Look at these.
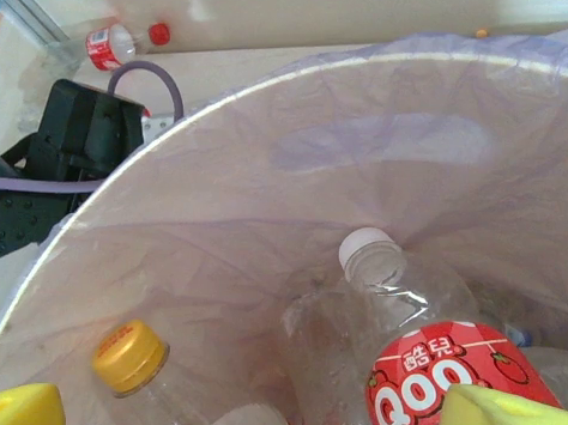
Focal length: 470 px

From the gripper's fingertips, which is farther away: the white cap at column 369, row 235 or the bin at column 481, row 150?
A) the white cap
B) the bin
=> A
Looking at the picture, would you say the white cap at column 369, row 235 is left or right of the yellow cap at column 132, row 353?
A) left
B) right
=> B
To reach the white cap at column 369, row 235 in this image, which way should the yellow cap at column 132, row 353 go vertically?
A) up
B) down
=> A
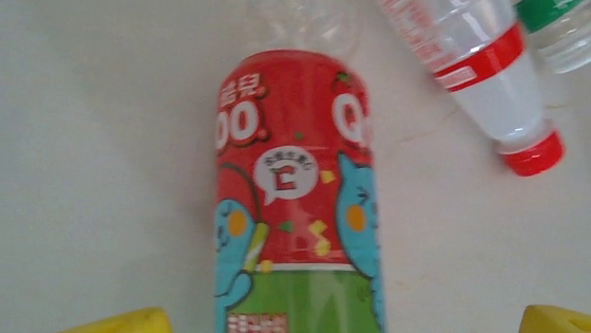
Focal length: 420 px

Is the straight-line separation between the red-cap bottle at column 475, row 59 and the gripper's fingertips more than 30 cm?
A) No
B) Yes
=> A
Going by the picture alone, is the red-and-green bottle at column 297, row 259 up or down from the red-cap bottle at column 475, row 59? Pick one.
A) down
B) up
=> A
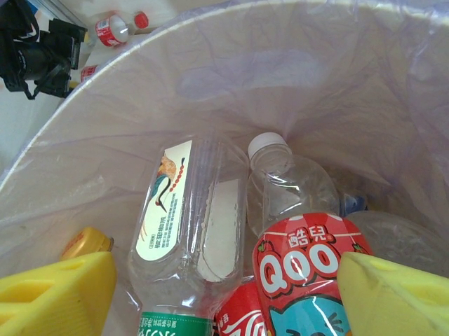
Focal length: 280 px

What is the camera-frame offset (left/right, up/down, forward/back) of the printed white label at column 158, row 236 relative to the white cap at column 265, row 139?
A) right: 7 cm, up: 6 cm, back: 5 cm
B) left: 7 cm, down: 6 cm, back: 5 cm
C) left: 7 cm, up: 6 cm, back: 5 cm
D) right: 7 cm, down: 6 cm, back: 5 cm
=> B
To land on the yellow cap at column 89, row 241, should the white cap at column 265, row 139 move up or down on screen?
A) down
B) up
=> A
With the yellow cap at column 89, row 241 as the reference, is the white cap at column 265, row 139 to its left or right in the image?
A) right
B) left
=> A
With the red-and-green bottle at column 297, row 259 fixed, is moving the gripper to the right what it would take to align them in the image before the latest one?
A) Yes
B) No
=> B
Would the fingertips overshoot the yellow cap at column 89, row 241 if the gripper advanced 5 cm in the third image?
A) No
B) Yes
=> A
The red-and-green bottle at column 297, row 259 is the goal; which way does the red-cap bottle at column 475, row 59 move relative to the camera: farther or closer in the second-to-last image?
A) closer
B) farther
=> A
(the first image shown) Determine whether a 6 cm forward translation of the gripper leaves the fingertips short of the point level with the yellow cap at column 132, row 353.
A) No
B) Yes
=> B
